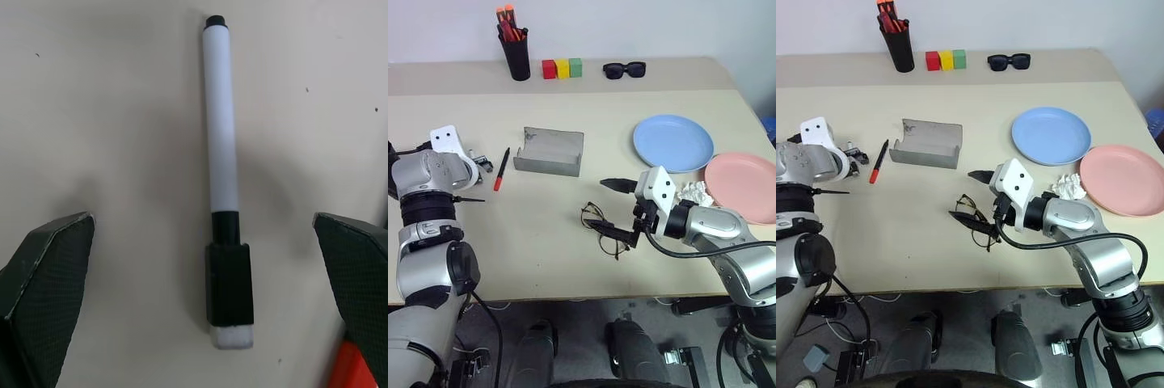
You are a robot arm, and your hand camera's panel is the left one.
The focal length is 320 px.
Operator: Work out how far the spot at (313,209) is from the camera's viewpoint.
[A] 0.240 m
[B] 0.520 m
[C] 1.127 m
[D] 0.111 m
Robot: D
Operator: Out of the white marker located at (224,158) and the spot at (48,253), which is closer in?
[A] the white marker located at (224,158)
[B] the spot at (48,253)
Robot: B
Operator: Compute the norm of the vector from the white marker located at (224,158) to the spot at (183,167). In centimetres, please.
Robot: 1.4 cm
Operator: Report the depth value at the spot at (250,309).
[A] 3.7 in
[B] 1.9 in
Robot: A
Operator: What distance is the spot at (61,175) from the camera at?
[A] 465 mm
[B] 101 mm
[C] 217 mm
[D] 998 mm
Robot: B
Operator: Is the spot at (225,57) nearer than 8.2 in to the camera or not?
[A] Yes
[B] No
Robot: A
